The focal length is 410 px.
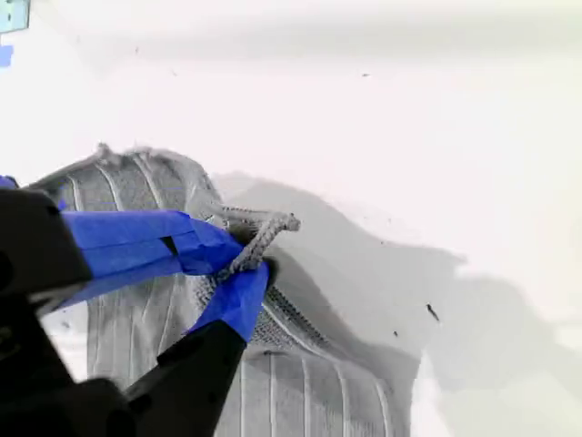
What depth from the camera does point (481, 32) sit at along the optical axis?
17.9 cm

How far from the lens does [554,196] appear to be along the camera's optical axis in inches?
6.56

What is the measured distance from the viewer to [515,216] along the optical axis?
0.564 ft

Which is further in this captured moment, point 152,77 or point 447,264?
point 152,77

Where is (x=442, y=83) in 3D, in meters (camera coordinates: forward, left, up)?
(0.186, -0.067, 0.061)

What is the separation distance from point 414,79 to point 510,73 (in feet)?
0.130

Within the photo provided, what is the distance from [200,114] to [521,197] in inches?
6.62

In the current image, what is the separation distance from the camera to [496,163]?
0.576 feet

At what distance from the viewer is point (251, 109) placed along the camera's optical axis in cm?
22.2

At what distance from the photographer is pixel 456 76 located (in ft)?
0.604

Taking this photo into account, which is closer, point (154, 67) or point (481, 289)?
point (481, 289)

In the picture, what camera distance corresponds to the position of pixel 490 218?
0.175 metres

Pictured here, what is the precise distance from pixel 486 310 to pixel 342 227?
7.2 centimetres

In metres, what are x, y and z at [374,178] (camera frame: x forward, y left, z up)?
(0.194, -0.038, 0.018)

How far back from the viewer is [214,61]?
234mm

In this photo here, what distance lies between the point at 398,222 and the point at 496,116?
0.199 feet
